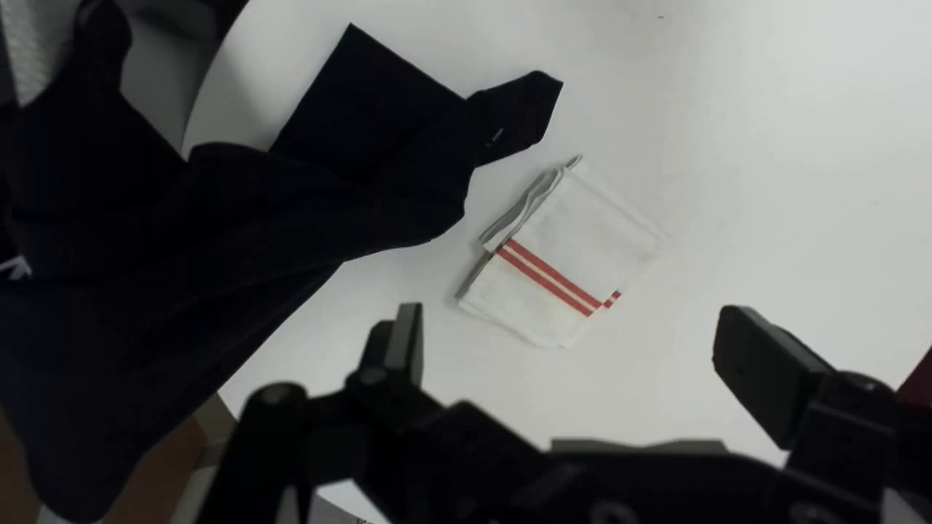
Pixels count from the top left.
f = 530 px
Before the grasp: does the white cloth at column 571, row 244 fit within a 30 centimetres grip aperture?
yes
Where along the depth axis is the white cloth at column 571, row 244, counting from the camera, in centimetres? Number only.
55
